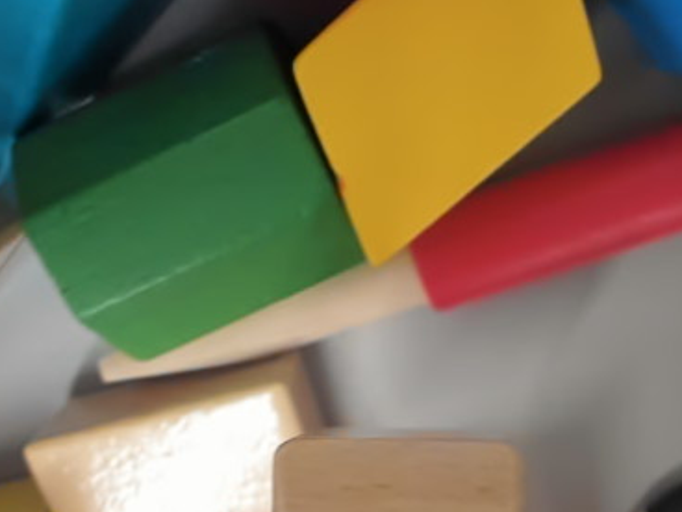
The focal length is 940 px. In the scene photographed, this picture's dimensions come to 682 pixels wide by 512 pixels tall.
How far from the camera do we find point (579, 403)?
171 mm

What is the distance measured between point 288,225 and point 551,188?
0.146ft

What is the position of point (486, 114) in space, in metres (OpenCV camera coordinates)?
(0.019, -0.019, 0.123)

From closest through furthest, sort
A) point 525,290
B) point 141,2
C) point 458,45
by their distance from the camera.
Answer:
1. point 458,45
2. point 141,2
3. point 525,290

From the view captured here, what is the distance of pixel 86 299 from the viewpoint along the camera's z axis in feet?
0.440

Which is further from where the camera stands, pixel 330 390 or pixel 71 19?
pixel 330 390

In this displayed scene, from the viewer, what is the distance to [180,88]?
0.133 meters

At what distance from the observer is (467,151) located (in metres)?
0.124

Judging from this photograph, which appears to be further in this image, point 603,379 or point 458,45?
point 603,379

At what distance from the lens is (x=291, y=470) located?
9.7 cm

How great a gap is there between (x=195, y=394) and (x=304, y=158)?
0.052 metres

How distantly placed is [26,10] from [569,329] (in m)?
0.102

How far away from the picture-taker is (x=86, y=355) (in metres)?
0.176

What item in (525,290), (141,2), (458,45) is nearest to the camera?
(458,45)

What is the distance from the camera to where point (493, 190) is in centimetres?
15.0

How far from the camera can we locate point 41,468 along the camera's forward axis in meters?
0.158

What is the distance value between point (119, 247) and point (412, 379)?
0.209 feet

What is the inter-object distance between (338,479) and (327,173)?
1.82 inches

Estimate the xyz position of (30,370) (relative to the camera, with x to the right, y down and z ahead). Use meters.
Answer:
(-0.056, 0.021, 0.177)

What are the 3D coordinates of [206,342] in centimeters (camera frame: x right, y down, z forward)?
(-2.2, 1.4, 15.7)

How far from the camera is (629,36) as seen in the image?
15.4cm

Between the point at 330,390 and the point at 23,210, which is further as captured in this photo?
the point at 330,390

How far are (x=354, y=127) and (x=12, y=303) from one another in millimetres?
82
